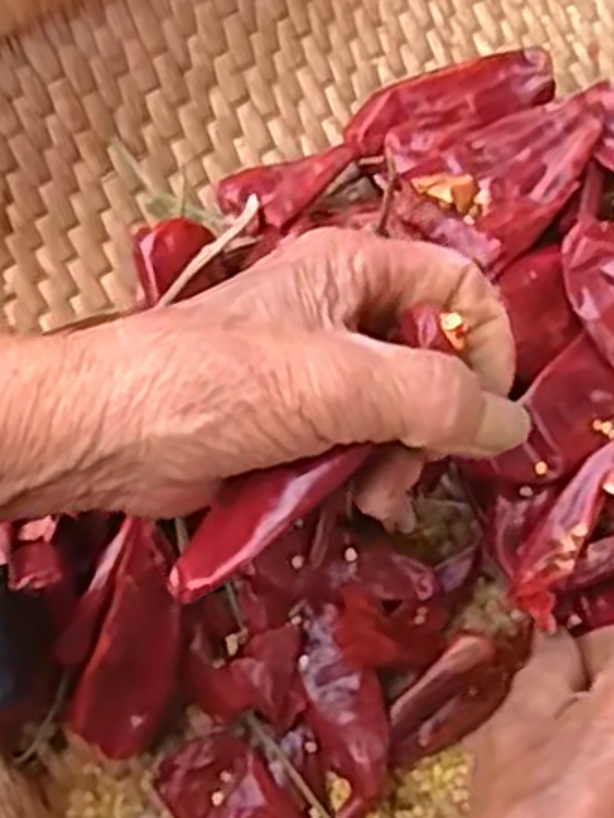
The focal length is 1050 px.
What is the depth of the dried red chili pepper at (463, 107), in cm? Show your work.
Endpoints: (344, 131), (553, 71)
Actual size ≈ 8.7 cm
Apparent size = √((553 - 344)² + (131 - 71)²) = 217 px
Depth = focal length · actual size / apparent size = 1050 · 8.7 / 217 = 42.1 cm
